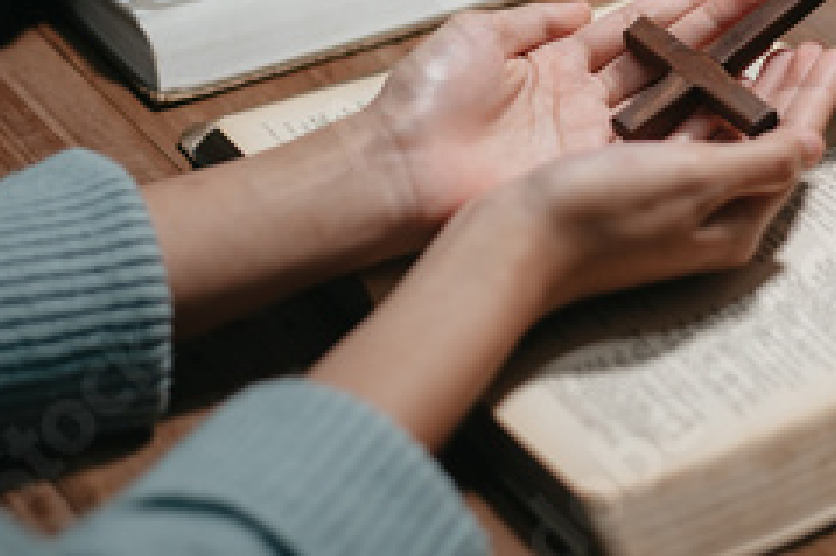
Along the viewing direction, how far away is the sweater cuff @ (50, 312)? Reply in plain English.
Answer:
The photo places the sweater cuff @ (50, 312) at a depth of 72.7 centimeters.
